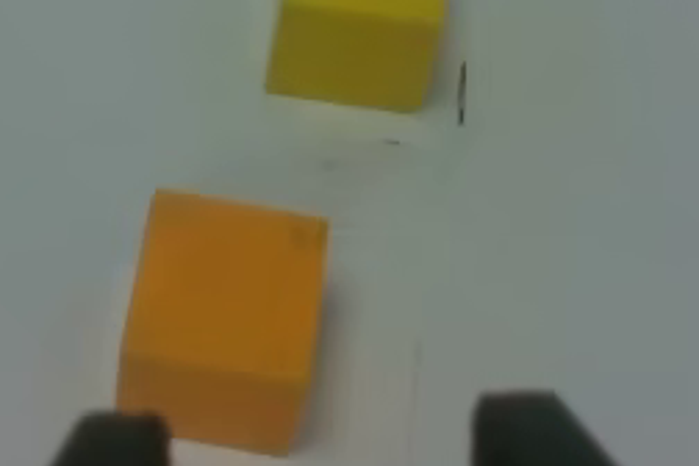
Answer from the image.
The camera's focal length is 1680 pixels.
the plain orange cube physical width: 4.0 centimetres
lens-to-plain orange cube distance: 35.4 centimetres
